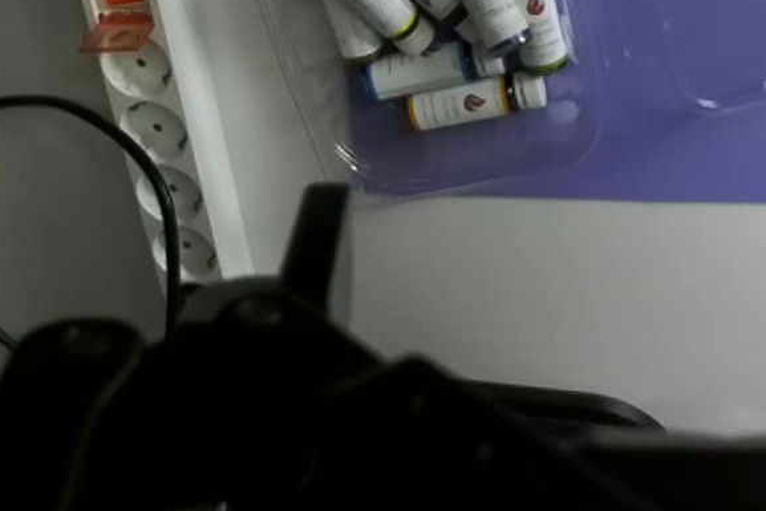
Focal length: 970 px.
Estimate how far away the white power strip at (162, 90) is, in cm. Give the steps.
Physical size ≈ 5.8 cm
Opposite edges: (109, 102), (211, 80)
Size in the image = √((211 - 109)² + (102 - 80)²) = 104 px
Depth = focal length · physical size / size in the image = 970 · 5.8 / 104 = 54.1 cm
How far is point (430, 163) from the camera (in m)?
0.590
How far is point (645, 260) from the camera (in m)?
0.601
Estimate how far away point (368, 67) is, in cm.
53.9
